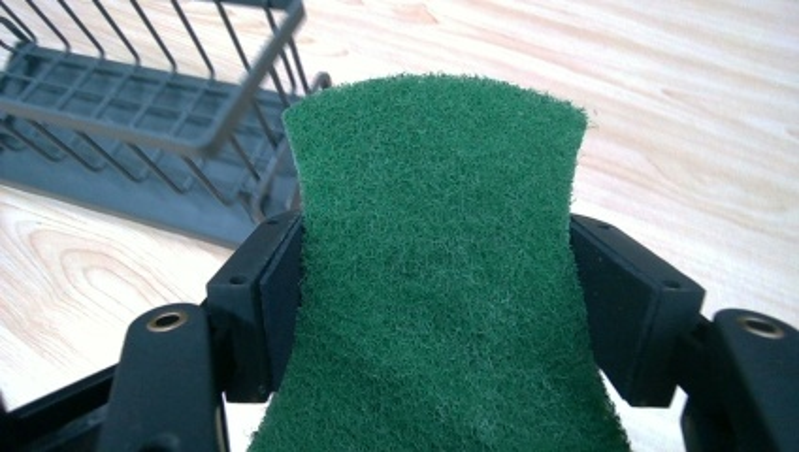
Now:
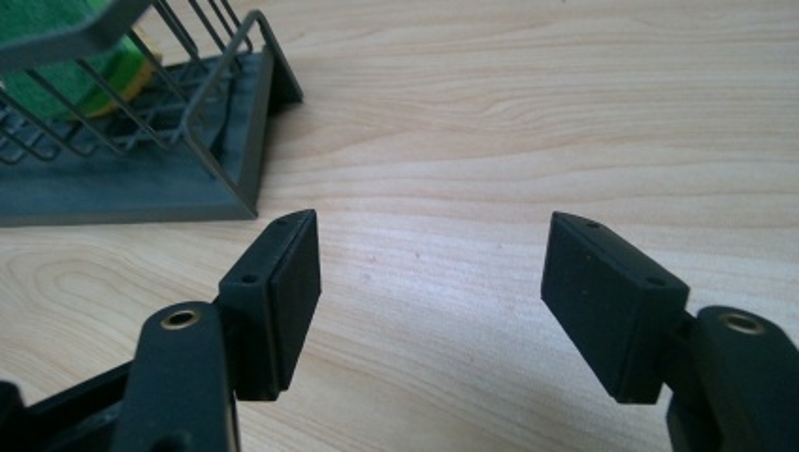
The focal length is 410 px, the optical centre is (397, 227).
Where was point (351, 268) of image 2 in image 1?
hidden
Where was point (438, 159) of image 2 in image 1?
hidden
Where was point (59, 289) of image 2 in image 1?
[88, 281]
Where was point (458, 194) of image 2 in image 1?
hidden
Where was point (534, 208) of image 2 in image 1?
hidden
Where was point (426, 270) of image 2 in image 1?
hidden
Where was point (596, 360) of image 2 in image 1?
on the gripper
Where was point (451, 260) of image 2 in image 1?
hidden
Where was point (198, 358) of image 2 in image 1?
on the gripper
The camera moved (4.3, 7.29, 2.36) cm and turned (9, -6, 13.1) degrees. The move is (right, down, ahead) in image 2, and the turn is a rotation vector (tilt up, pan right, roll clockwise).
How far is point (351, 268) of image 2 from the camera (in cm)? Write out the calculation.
In image 1: hidden, so can't triangulate
Depth by eye ≈ 17.7 cm
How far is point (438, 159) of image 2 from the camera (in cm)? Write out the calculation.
In image 1: hidden, so can't triangulate
Depth by eye ≈ 20.0 cm
